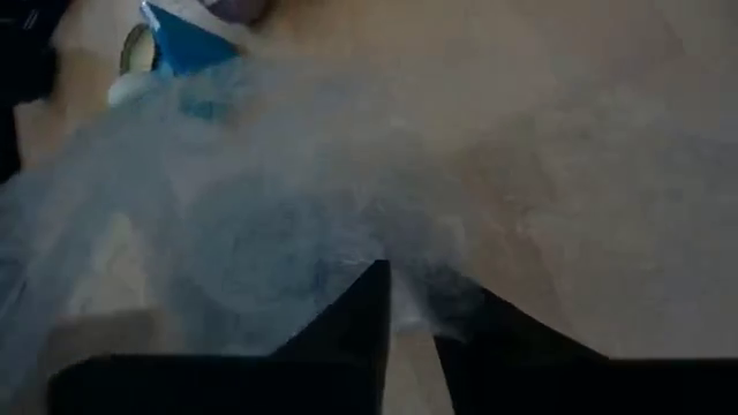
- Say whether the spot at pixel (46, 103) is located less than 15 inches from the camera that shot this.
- no
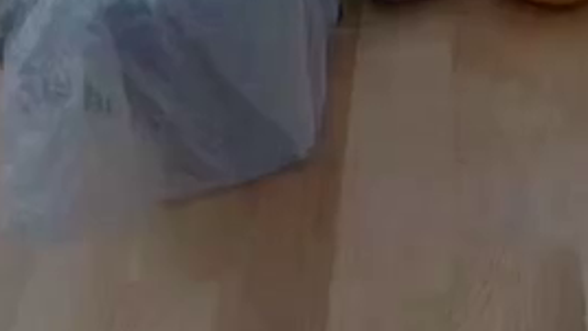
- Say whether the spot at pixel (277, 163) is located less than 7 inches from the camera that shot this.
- no
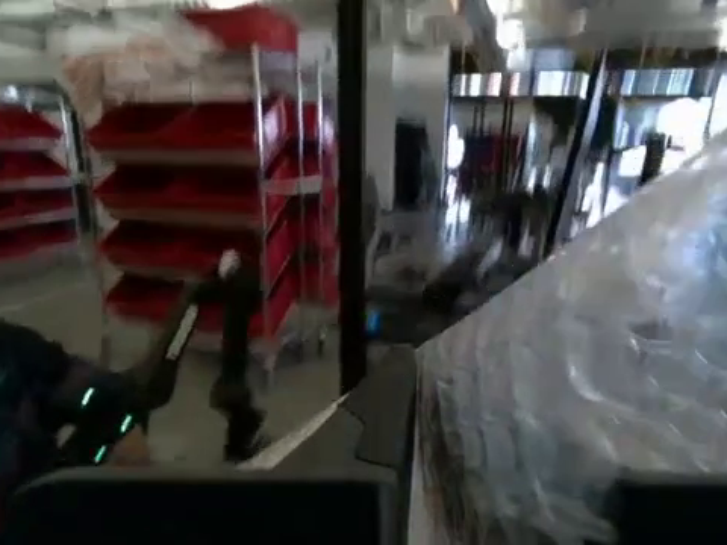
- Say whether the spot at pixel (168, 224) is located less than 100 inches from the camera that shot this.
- yes
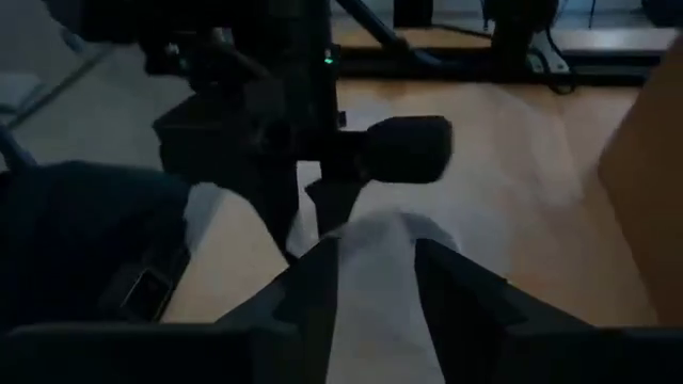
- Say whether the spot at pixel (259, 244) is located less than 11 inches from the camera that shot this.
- no
